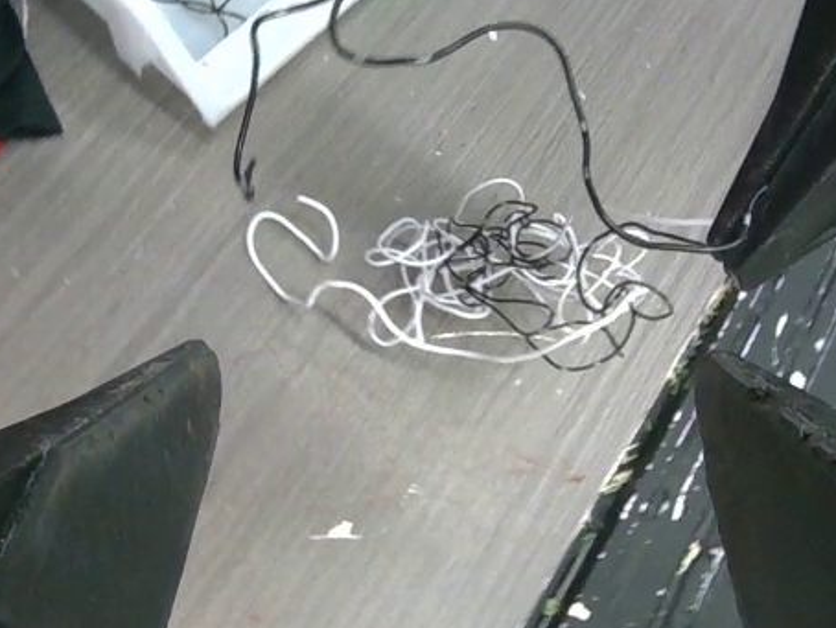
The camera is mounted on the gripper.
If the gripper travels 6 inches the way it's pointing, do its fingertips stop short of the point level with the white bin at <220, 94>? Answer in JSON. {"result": true}
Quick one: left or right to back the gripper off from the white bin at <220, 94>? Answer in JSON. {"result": "right"}
